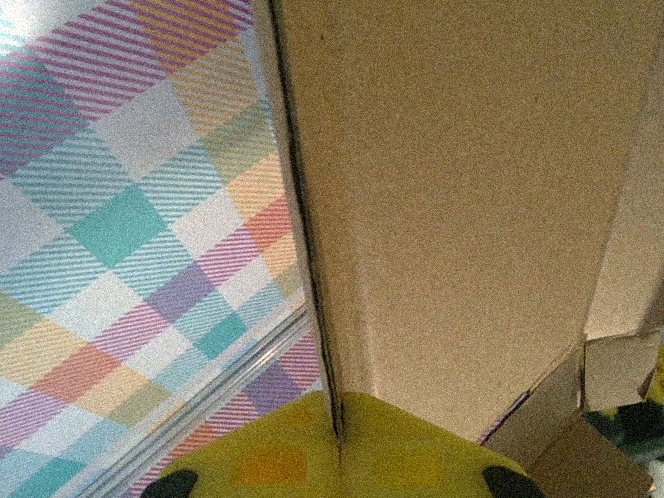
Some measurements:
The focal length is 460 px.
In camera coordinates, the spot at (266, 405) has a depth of 89.6 centimetres.
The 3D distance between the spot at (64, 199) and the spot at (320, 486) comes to 49.4 centimetres.
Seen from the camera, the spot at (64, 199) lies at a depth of 46.5 centimetres.
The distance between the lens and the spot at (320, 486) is 6.0 centimetres.
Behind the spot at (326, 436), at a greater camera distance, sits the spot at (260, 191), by 58.4 centimetres.
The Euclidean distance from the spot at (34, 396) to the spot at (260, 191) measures 40.6 centimetres.
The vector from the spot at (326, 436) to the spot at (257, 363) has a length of 89.4 centimetres.
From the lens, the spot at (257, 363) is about 93.2 centimetres away.
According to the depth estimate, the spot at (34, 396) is 60.8 centimetres from the camera.
